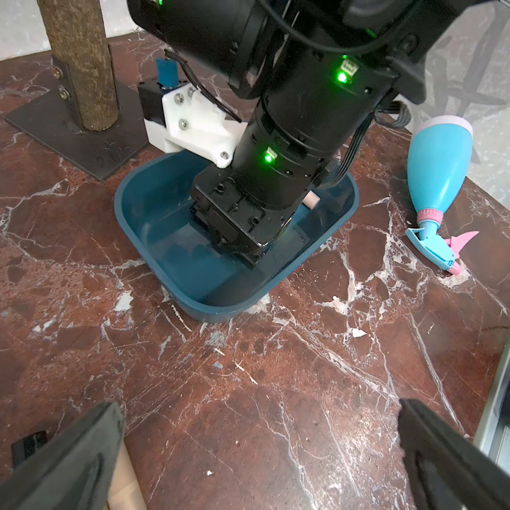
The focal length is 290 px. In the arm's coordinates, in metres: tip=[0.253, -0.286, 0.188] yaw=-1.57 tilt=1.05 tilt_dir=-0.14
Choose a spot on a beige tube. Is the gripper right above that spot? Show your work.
Beige tube: pixel (124, 489)
Going straight down, the gripper lands at: (208, 433)
Offset right in the image ≈ -0.057 m
Offset up in the image ≈ -0.032 m
Image right, in the arm's axes = (cos(yaw), sin(yaw)) = (cos(-1.57), sin(-1.57)) = (0.001, -1.000)
Image up, in the arm's axes = (-sin(yaw), cos(yaw)) = (1.000, 0.001)
Move = offset right × image right + offset up × image up = -0.057 × (0.001, -1.000) + (-0.032) × (1.000, 0.001) = (-0.032, 0.057) m
New position = tip + move = (0.253, -0.286) + (-0.032, 0.057) = (0.221, -0.229) m
Distance to move = √((-0.032)² + 0.057²) = 0.065 m
Lined up (within 0.02 m)? 0.065 ≥ 0.02, so no
